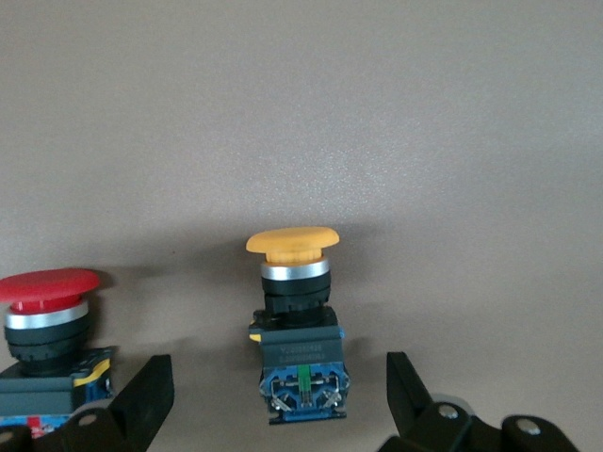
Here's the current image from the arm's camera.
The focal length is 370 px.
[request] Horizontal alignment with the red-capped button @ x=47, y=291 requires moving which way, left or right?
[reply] left
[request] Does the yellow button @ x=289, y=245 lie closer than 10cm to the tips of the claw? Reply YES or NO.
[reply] YES
